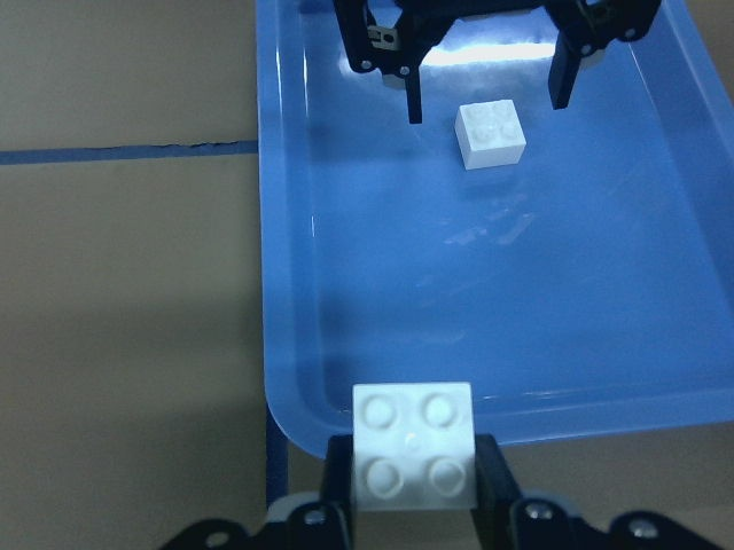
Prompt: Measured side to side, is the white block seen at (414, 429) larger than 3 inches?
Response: No

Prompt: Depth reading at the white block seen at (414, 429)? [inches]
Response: 5.3 inches.

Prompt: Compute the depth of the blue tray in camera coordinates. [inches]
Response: Close to 11.3 inches.

